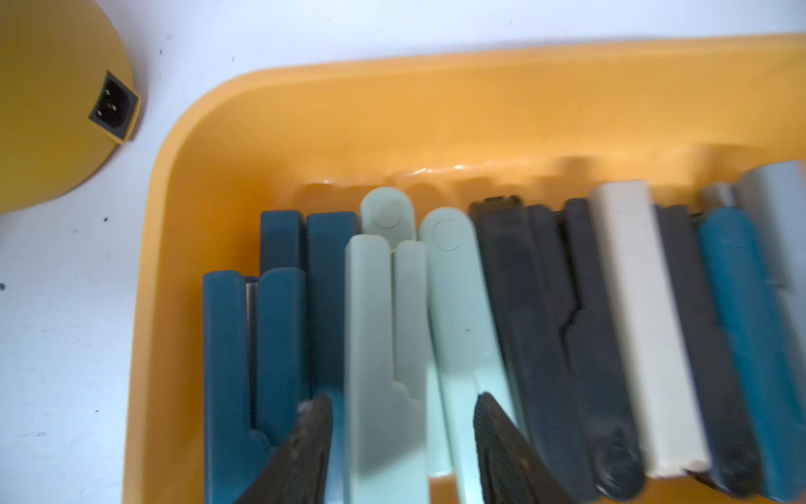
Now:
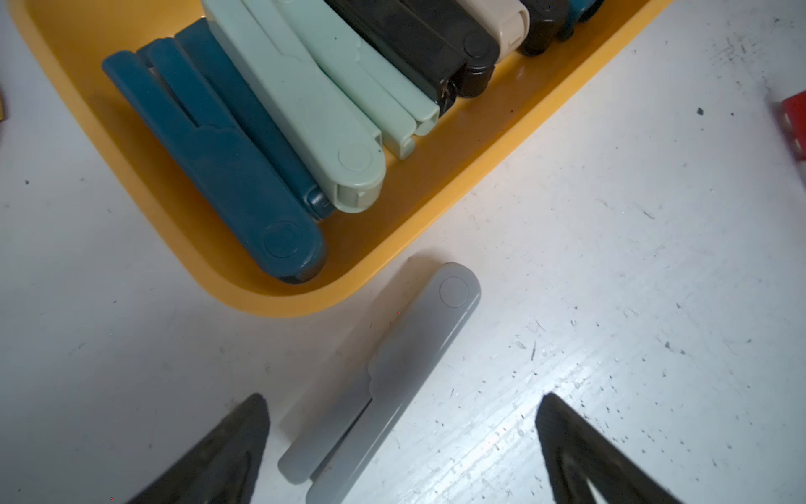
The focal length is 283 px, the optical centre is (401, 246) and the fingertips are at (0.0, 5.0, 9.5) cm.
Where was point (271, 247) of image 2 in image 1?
out of view
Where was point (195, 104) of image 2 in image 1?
[268, 390]
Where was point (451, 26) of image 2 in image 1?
[597, 418]
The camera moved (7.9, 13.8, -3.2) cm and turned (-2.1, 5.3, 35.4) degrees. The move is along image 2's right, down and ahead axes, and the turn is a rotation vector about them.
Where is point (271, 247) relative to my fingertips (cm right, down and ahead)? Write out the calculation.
In image 1: out of view, so can't triangulate
Depth ≈ 12.5 cm
Right of the camera = (x - centre x) * depth / focal length = (271 - 401) * 12.5 / 283 = -5.7 cm
Down from the camera = (y - centre y) * depth / focal length = (247 - 246) * 12.5 / 283 = 0.0 cm
From the fingertips = (right, down, depth) - fingertips = (-5.7, 0.0, 12.5) - (0.0, 5.0, 9.5) = (-5.7, -5.0, 3.0) cm
Is that point where the fingertips would close? no
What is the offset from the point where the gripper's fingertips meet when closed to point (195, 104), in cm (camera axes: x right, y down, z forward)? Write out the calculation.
In image 1: (268, 390)
Lens distortion: small
Without the rotation = (268, 390) rotated by (2.1, -5.3, -35.4) degrees = (348, 440)
Disparity in y = 440 - 104 = 336 px
Pixels from centre = 440 - 246 = 194 px
Depth = (focal length * move down - pixels from centre * move ahead) / disparity = (283 * 13.8 - 194 * (-3.2)) / 336 = (3905.4 - (-620.8)) / 336 = 4526.2 / 336 = 13.5 cm
Right of the camera ≈ -9.8 cm
Down from the camera ≈ -6.3 cm
From the fingertips = (right, down, depth) - fingertips = (-9.8, -6.3, 13.5) - (0.0, 5.0, 9.5) = (-9.8, -11.3, 4.0) cm
Is that point where the fingertips would close? no
